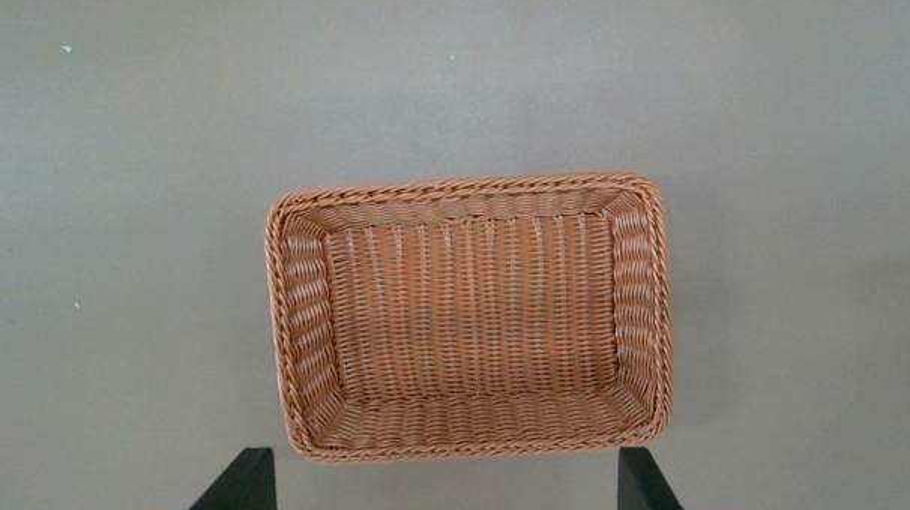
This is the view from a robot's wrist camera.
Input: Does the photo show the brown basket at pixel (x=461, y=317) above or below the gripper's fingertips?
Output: Above.
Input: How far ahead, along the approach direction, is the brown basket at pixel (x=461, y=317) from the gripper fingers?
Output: 15.4 in.
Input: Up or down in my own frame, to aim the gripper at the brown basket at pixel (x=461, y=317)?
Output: Down.
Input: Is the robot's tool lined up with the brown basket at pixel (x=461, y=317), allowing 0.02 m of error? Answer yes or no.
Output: No.
